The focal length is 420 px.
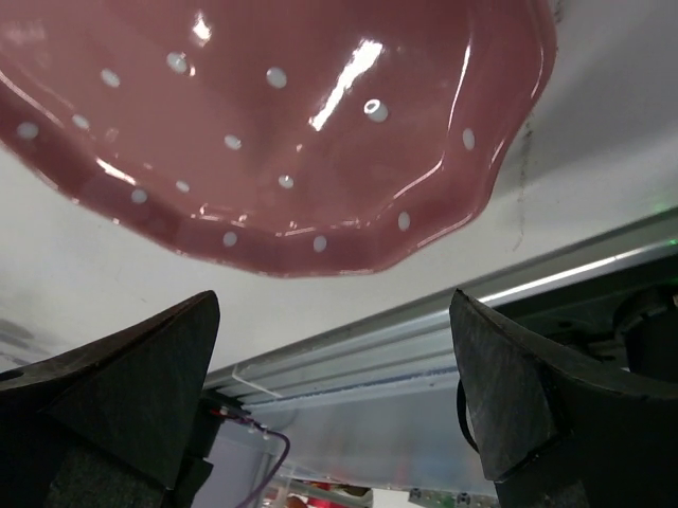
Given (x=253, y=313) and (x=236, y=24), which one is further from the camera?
(x=253, y=313)

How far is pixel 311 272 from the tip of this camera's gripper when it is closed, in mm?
39

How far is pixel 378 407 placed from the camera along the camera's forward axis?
0.413 metres

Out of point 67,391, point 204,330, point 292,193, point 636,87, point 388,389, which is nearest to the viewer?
point 67,391

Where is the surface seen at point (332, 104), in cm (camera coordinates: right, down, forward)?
(-0.5, -4.6, 13.1)

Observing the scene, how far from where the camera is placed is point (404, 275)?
0.213 m

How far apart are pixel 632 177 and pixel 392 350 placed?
18.9 centimetres

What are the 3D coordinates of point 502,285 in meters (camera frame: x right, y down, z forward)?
(0.074, 0.016, 0.199)

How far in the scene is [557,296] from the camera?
192 millimetres

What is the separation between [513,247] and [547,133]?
5.9cm

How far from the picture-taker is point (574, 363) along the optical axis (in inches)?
3.32

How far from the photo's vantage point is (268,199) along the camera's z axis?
17.5cm

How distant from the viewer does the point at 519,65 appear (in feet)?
0.320

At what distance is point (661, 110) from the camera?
0.115m

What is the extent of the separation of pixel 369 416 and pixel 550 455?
1.311 ft

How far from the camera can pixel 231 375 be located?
1.454 ft

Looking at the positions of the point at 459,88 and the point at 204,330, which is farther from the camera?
the point at 204,330

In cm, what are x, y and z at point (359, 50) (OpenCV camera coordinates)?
(0.3, -5.5, 11.4)

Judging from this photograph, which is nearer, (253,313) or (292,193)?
(292,193)

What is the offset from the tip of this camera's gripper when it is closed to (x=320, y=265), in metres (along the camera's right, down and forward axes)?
(-0.007, -0.013, 0.035)

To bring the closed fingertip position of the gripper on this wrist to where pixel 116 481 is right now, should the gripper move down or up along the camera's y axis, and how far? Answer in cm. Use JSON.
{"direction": "down", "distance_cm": 2.9}

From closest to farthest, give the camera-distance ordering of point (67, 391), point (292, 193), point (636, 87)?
point (67, 391) < point (636, 87) < point (292, 193)

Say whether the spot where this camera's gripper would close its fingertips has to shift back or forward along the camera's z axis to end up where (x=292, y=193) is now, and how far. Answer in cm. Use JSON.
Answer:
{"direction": "forward", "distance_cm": 1.9}

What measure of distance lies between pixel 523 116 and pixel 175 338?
108 millimetres

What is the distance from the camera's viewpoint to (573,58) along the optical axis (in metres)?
0.109

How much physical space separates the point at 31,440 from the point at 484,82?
0.120 metres

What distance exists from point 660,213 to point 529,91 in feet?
0.273
